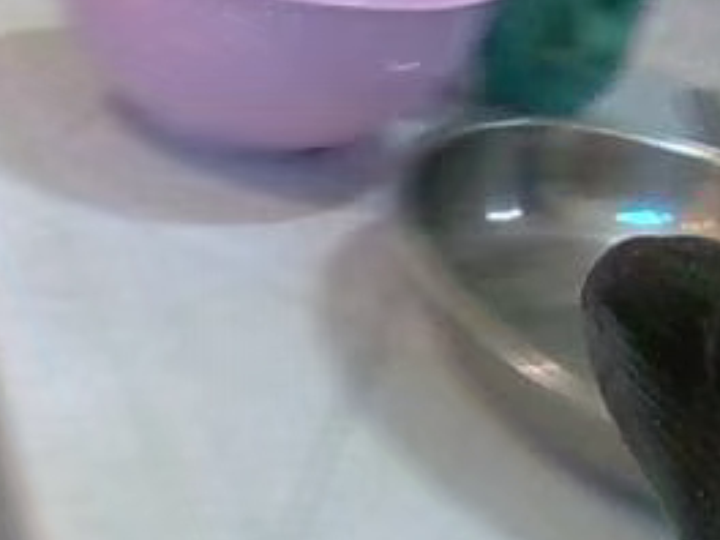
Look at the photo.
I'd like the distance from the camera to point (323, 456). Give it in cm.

23.5 centimeters

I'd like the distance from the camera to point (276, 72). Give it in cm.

29.3 centimeters

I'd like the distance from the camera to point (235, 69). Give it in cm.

29.3 centimeters

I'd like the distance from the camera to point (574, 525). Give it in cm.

23.8 centimeters

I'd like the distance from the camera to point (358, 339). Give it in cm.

27.4 centimeters

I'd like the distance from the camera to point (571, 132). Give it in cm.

33.3 centimeters

